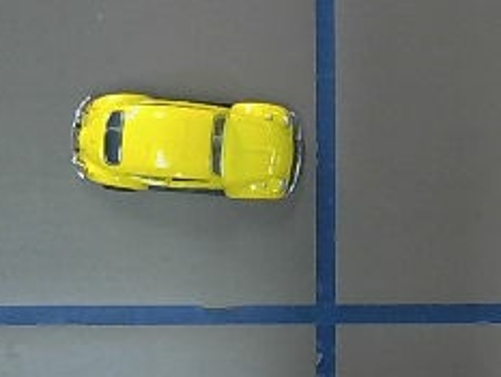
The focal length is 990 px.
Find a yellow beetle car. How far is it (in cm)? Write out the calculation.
Location: (136, 141)
Edge pixels: (75, 138), (302, 154)
Size in the image = √((302 − 75)² + (154 − 138)²) = 228 px
True size ≈ 11.3 cm
Distance from the camera = focal length × true size ÷ size in the image = 990 × 11.3 ÷ 228 = 49.1 cm
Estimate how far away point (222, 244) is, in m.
0.513
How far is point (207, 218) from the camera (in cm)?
51.3
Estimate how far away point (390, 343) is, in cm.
51.2
